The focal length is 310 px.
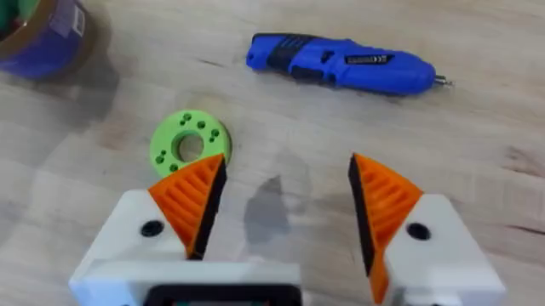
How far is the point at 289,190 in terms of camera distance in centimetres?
35.2

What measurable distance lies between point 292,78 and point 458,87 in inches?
7.59

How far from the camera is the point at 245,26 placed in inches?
15.57

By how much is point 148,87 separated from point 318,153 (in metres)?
0.226

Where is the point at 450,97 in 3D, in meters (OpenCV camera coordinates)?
(0.201, -0.059, 0.359)

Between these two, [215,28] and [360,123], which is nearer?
[360,123]

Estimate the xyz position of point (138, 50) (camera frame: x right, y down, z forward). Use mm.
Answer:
(-177, -126, 400)

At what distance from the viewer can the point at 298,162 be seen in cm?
35.7

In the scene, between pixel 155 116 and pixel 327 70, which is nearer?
pixel 327 70

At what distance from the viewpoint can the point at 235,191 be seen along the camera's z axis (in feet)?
1.169

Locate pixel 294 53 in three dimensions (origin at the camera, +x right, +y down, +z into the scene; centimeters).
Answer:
(2.0, -10.5, 34.3)

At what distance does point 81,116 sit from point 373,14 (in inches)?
15.15

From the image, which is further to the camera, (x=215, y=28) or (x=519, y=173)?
(x=215, y=28)

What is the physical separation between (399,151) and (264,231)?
17.6 cm

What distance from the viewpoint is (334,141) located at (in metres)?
0.359

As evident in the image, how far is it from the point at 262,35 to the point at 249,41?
3.8cm

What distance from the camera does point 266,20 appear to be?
395 millimetres

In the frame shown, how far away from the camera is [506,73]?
1.181 feet

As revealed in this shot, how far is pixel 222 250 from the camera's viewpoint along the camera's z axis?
13.59 inches

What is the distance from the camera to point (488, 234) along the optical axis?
1.078ft

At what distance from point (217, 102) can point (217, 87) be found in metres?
0.019
